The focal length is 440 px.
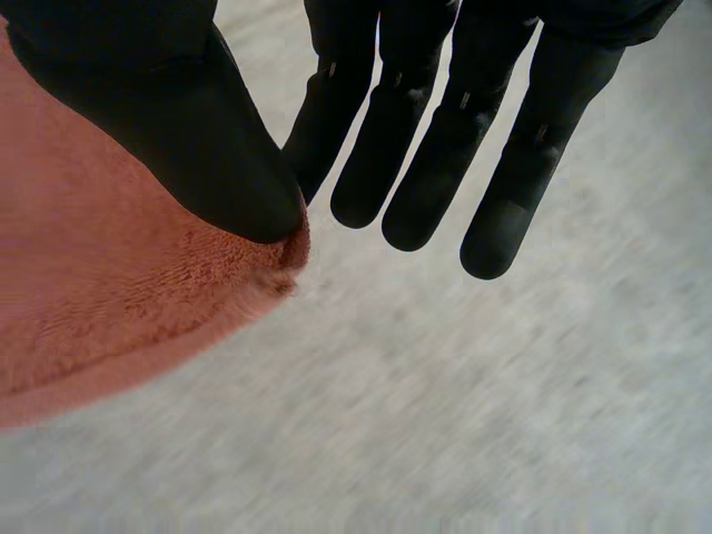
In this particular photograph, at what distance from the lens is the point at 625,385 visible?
679 mm

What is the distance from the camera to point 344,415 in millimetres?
537

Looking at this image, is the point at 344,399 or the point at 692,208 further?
the point at 692,208

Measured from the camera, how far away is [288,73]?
641mm

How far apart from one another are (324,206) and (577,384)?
0.46 metres

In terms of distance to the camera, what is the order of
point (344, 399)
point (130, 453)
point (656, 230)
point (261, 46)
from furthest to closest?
1. point (656, 230)
2. point (261, 46)
3. point (344, 399)
4. point (130, 453)

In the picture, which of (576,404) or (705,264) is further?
(705,264)

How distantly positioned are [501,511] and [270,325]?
386mm

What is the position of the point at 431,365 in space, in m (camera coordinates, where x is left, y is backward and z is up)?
(-0.106, -0.588, -0.137)

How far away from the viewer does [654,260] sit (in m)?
0.77

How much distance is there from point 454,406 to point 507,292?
0.627 feet

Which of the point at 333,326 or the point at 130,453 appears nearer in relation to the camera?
the point at 130,453

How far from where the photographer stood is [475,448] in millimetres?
578

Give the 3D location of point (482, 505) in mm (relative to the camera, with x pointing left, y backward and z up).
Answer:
(-168, -563, -314)

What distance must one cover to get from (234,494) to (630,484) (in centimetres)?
56.6

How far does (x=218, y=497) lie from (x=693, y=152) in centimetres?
103.7

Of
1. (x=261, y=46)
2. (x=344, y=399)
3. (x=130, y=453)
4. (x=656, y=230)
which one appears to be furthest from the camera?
(x=656, y=230)

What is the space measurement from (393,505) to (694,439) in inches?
20.76

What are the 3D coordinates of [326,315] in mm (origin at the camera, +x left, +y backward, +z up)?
(33, -561, -66)

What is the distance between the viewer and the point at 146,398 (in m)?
0.48

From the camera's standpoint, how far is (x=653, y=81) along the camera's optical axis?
0.88 meters

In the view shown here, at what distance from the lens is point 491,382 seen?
0.61m

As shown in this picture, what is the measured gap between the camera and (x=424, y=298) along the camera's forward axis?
60.9 cm
